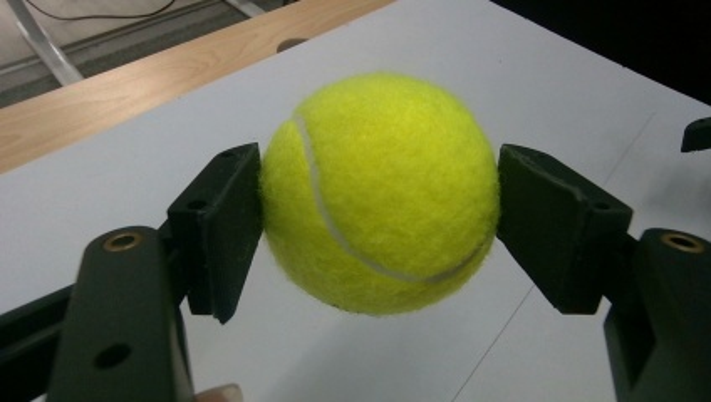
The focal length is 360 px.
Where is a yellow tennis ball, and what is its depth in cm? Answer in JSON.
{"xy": [381, 193], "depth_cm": 8.8}
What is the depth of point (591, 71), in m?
0.392
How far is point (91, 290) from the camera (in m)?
0.060
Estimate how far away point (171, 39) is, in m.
1.466
